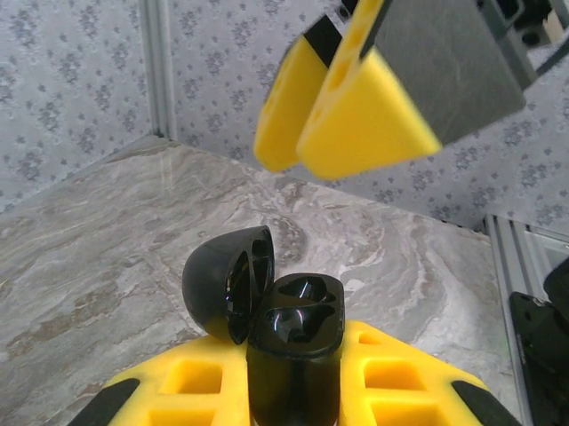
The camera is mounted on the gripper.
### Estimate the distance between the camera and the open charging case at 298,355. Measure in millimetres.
About 58 millimetres.

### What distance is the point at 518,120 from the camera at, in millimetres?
About 553 millimetres.

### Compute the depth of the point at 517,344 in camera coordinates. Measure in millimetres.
About 422 millimetres.

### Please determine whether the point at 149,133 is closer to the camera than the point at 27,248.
No.

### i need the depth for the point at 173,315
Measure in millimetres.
About 404 millimetres.

